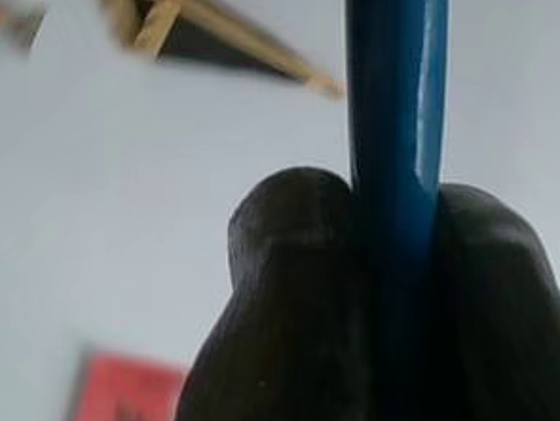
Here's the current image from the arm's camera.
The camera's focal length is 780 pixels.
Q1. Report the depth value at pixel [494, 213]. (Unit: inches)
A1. 3.2

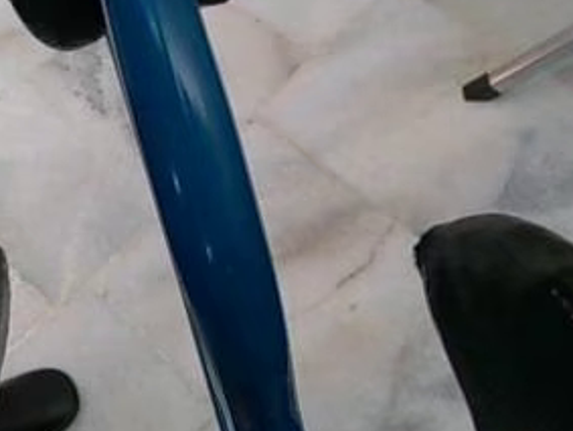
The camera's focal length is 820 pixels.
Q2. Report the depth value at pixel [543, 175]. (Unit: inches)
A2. 36.7

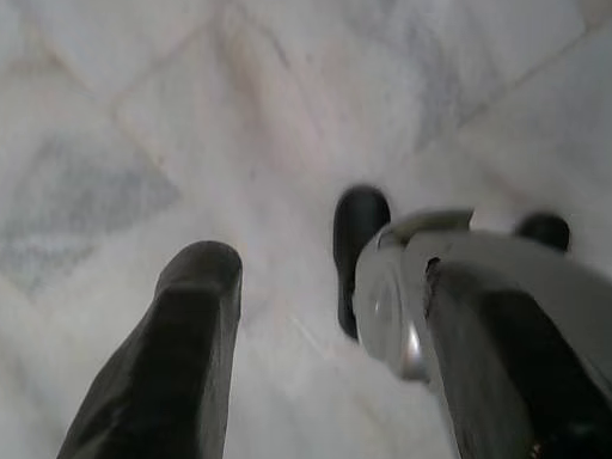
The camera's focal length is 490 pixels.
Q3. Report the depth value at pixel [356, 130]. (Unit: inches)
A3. 23.8

